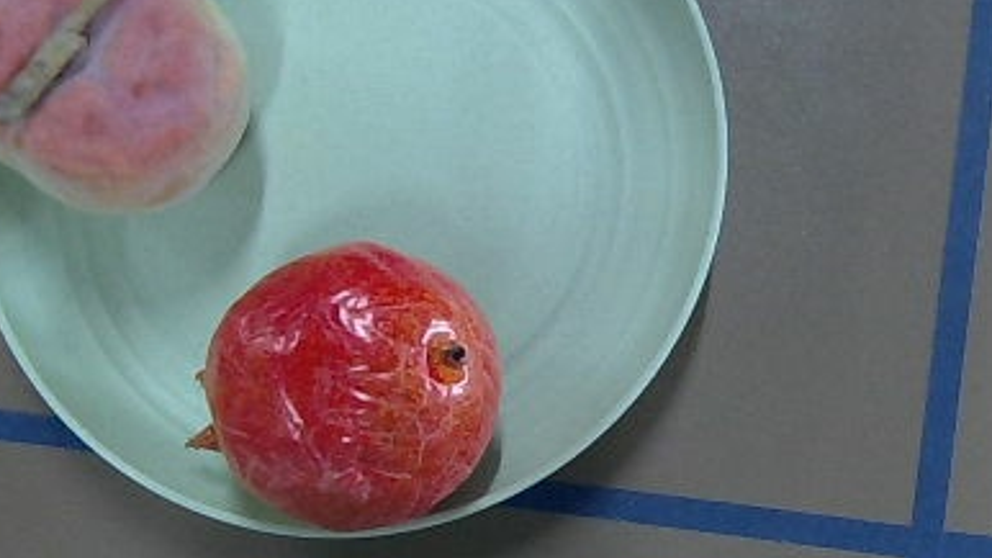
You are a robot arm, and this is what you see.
**If the red fruit located at [350, 379] were turned to face away from the peach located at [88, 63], which way would it face in the image, left or right?**
right

**Which should a helper touch first if told to work through the objects from left to right in this photo, the peach or the red fruit located at [350, 379]?**
the peach

**When handing tools across in bottom-to-top image order, which of the peach or the red fruit located at [350, 379] passes over first?**
the red fruit

